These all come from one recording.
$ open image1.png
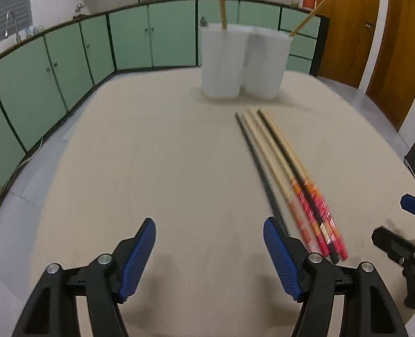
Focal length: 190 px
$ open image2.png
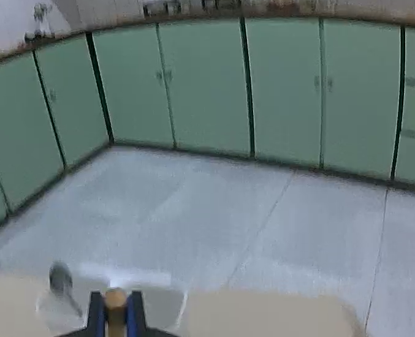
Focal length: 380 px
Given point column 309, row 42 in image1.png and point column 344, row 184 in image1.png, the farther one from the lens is point column 309, row 42 in image1.png.
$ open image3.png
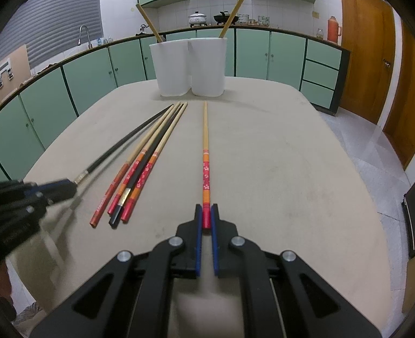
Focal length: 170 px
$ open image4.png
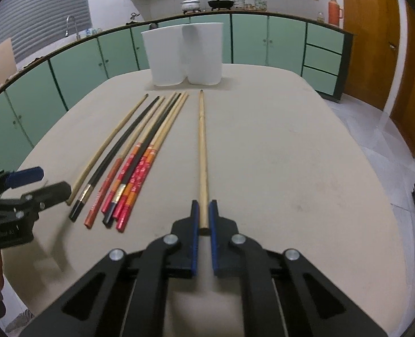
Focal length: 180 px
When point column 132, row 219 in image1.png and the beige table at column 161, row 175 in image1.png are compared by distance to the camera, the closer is point column 132, row 219 in image1.png.
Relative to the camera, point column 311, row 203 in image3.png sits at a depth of 13.5 centimeters.
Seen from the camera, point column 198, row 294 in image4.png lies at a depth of 9.0 centimeters.
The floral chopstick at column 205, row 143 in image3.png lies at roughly 19.5 centimeters from the camera.
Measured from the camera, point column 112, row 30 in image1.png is 142.3 centimeters away.
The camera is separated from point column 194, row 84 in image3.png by 30.2 centimeters.
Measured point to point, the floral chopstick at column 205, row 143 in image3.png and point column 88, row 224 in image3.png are 15.8 centimeters apart.
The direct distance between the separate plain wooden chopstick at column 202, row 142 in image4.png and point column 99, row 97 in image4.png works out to 32.4 centimeters.
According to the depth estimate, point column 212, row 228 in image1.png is 15.7 centimeters from the camera.
